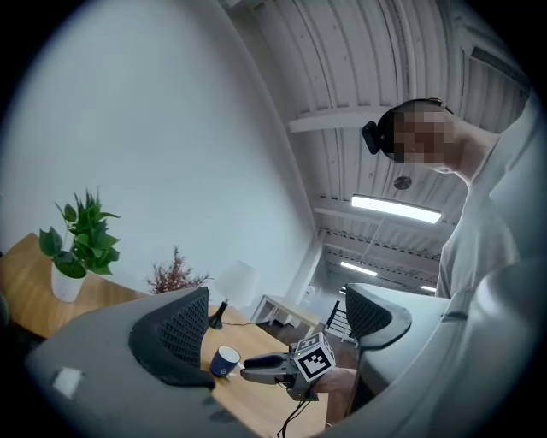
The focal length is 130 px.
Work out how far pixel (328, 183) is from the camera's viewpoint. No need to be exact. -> 2.1 m
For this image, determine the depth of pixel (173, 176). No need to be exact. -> 0.8 m
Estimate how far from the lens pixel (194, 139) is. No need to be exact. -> 0.8 m
